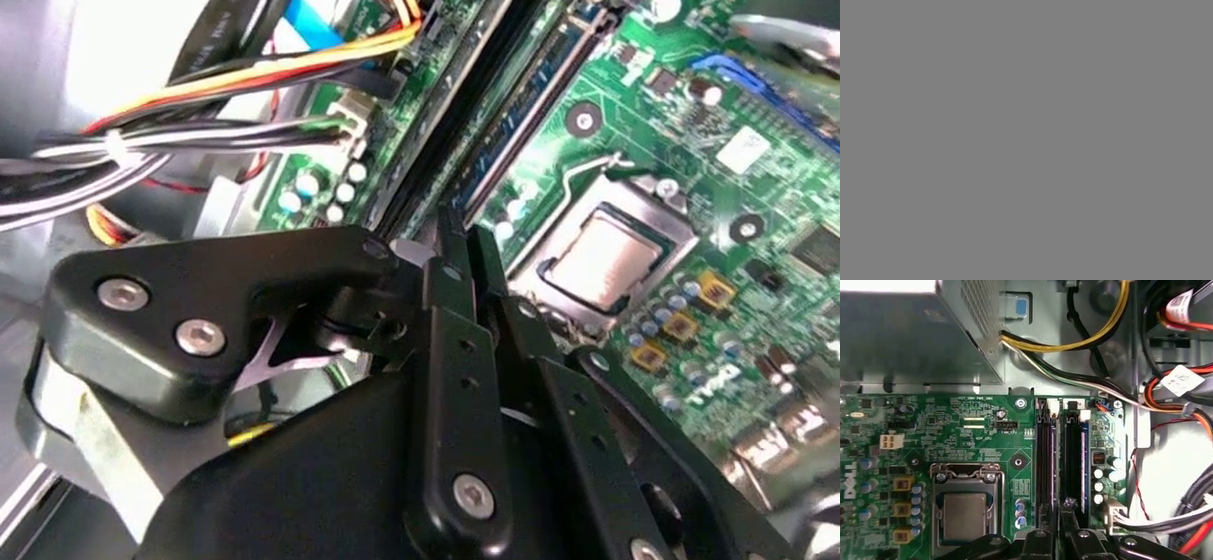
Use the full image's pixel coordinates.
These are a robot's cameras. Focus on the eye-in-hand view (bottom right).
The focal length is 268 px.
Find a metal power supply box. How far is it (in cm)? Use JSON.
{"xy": [894, 334], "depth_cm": 8.6}
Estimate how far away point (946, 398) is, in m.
0.197
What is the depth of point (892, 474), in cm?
19.2
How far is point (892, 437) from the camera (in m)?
0.186
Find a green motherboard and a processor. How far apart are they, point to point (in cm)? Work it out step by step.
Green motherboard: at (927, 429), depth ≈ 19.5 cm
Processor: at (964, 512), depth ≈ 18.9 cm
Difference across the image ≈ 6.5 cm
Depth difference = 19.5 - 18.9 = 0.6 cm
Straight-line distance = sqrt(difference across the image^2 + depth difference^2) = sqrt(6.5^2 + 0.6^2) = 6.5 cm
